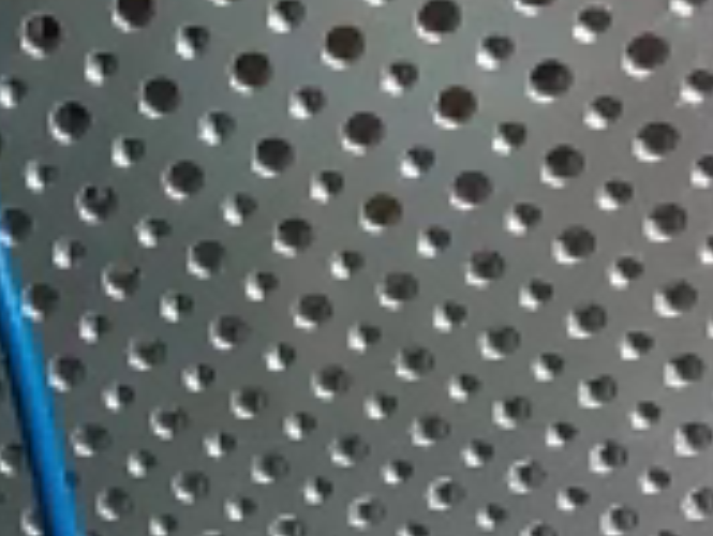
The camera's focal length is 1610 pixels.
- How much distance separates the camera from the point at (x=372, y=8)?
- approx. 346 millimeters
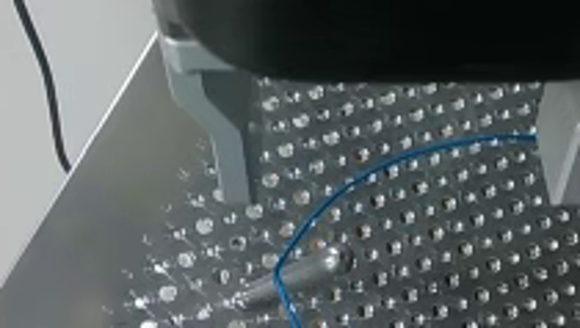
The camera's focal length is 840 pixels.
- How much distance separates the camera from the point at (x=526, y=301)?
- approx. 490 millimeters
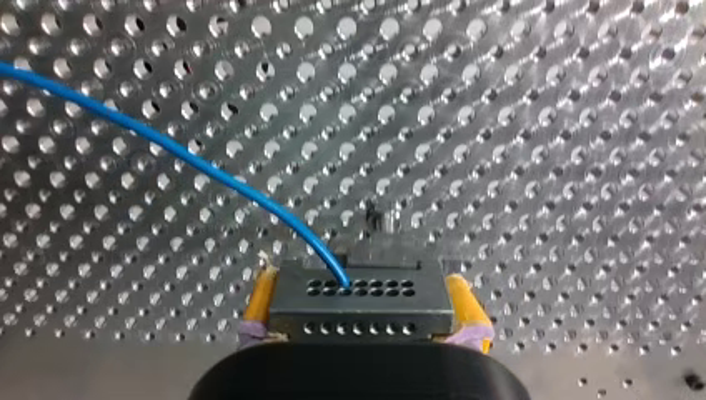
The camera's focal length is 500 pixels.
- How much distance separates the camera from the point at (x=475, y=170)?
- approx. 266 millimeters
